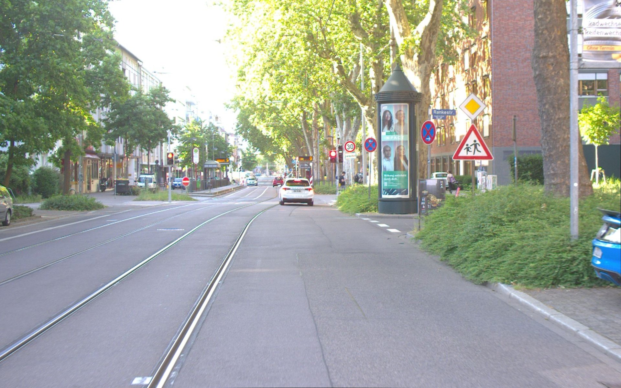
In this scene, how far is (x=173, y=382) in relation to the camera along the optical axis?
8096mm

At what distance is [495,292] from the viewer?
49.9 ft

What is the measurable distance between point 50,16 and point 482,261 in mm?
29930

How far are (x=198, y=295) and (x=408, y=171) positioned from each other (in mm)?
26491

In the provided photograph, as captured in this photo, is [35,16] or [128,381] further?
[35,16]

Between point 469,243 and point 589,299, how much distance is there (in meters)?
4.46

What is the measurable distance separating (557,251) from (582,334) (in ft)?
12.2

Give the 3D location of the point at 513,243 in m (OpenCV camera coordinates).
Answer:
(2.95, 0.76, 15.89)

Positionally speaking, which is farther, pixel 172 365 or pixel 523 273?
pixel 523 273

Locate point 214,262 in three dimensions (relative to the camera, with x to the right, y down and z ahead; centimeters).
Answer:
(-161, 124, 1909)

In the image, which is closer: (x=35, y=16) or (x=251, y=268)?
(x=251, y=268)

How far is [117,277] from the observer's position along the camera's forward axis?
1642 cm

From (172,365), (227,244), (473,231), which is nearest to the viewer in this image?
(172,365)

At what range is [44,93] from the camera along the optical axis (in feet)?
156

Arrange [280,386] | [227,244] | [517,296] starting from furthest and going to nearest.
1. [227,244]
2. [517,296]
3. [280,386]

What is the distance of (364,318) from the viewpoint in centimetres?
1189

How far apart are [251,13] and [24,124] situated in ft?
48.7

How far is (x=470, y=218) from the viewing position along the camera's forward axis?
19.9 metres

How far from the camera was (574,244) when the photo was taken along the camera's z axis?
1478cm

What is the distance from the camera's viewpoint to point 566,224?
16.3 metres

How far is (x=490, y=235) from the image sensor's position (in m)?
17.2

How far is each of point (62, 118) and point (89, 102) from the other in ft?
36.8

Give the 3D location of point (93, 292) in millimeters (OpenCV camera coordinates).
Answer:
(-2780, 1321, 14347)
